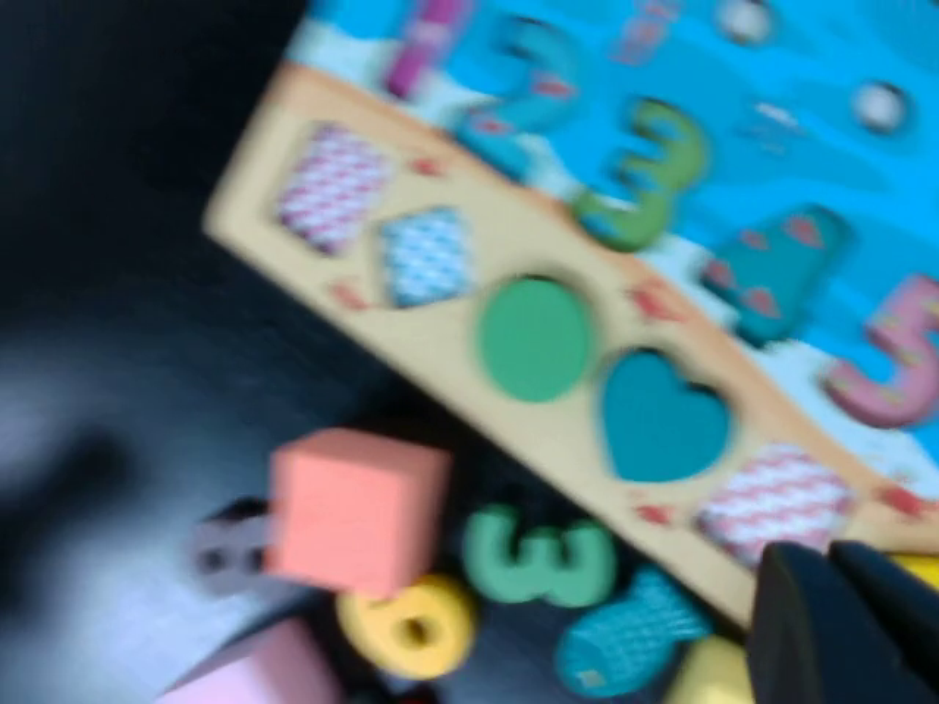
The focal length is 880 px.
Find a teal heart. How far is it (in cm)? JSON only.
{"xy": [666, 426], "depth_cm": 24.2}
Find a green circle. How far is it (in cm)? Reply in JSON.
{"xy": [536, 326], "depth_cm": 24.8}
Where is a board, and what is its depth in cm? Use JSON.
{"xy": [634, 275], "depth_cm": 24.5}
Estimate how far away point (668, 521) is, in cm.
24.9
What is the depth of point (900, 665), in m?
0.082
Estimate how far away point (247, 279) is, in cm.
28.1
